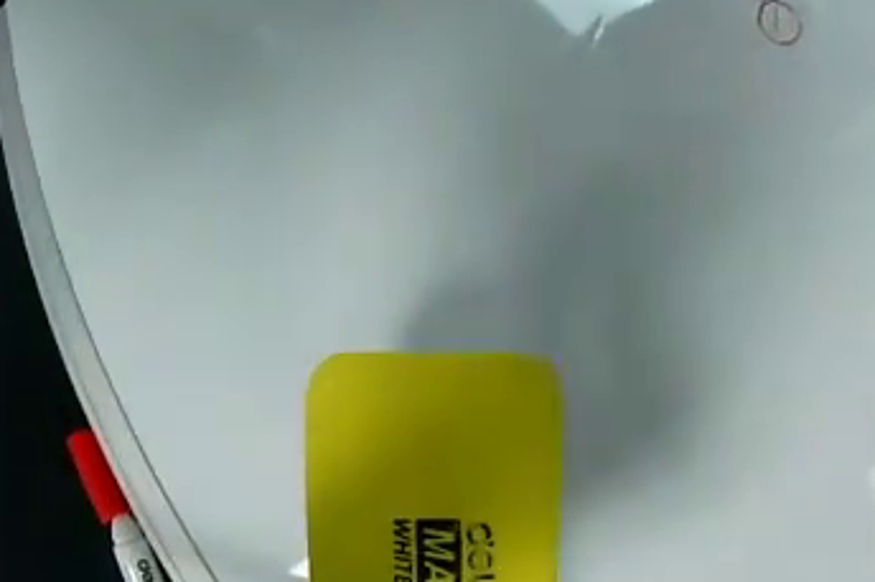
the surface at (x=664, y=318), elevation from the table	0.000 m
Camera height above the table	0.172 m
